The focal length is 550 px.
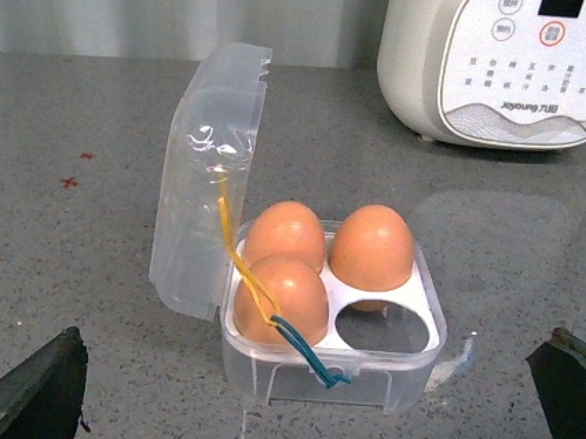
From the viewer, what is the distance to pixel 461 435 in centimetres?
24.2

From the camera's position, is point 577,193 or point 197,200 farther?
point 577,193

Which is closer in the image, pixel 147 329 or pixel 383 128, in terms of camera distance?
pixel 147 329

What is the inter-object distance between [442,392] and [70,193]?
11.18 inches

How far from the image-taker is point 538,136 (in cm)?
47.2

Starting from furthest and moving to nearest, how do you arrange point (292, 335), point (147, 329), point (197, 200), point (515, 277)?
point (515, 277) → point (147, 329) → point (292, 335) → point (197, 200)

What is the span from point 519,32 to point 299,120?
21.1 cm

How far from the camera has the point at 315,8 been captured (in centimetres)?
68.4

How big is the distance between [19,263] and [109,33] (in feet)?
1.49

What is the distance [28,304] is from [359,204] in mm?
237

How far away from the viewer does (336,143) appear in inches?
20.04

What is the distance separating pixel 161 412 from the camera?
0.24m

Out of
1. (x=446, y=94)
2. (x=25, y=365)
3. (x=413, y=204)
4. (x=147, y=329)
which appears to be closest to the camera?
(x=25, y=365)

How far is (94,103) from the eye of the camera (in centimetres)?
55.2

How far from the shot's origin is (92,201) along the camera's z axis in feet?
1.26

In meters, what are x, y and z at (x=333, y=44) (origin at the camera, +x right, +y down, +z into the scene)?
(0.051, -0.222, 0.707)

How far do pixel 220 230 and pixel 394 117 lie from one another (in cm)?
42.4

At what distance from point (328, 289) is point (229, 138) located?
0.13m

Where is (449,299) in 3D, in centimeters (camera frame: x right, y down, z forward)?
(9.1, 4.7, 32.7)

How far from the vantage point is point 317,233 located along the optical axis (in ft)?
0.92

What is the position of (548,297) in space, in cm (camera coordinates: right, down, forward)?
(15.2, 4.7, 33.5)

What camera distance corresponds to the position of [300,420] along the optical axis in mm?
241

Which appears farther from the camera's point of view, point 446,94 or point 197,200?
point 446,94
